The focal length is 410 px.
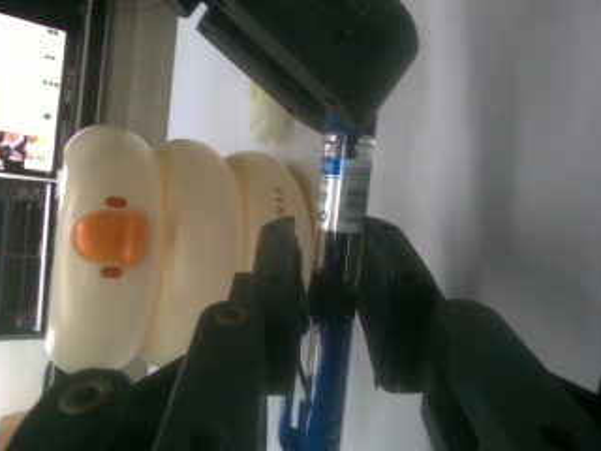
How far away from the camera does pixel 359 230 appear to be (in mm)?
87

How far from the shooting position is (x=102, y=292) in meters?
0.130

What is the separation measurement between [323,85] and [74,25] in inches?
72.49

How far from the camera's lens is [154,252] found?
13.9 cm

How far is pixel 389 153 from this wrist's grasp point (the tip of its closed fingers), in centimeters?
5.3

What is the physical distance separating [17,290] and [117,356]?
1631mm

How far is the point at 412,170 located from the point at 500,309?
52mm

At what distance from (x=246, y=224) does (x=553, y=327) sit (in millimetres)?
107

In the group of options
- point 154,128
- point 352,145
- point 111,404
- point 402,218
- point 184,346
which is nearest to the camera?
point 111,404

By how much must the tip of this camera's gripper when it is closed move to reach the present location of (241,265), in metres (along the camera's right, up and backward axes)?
(-0.029, -0.008, -0.043)

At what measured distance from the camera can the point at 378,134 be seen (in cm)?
15.2

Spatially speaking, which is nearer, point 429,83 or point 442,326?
point 442,326

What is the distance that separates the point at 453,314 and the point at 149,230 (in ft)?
0.332

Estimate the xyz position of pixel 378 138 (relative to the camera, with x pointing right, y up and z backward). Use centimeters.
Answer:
(2.9, 3.2, -15.1)

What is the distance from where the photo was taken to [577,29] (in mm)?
95

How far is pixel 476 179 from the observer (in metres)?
0.115

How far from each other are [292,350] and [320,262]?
0.069 feet

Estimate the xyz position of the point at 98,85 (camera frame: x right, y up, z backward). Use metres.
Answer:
(-0.737, 0.511, -1.458)

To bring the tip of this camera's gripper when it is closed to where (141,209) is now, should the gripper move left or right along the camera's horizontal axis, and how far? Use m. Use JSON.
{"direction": "left", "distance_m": 0.060}

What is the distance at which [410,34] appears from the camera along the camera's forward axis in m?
0.068

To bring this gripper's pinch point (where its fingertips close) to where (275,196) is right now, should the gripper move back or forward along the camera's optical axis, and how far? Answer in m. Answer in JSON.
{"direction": "forward", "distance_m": 0.055}

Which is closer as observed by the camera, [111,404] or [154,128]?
[111,404]

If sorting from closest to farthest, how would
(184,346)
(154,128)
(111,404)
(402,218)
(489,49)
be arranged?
1. (111,404)
2. (489,49)
3. (402,218)
4. (184,346)
5. (154,128)

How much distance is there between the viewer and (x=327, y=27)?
2.51 inches

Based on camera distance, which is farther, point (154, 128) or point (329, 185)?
point (154, 128)

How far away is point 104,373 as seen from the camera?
0.061 metres

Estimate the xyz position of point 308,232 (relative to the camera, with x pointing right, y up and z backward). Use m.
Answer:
(0.003, -0.003, -0.176)
